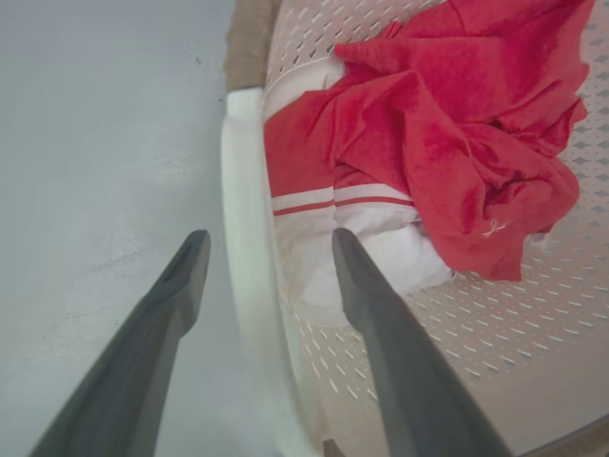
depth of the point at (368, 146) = 0.212 metres.
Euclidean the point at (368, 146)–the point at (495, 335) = 0.160 metres.
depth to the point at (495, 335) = 0.229 metres.
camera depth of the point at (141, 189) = 0.210 metres.
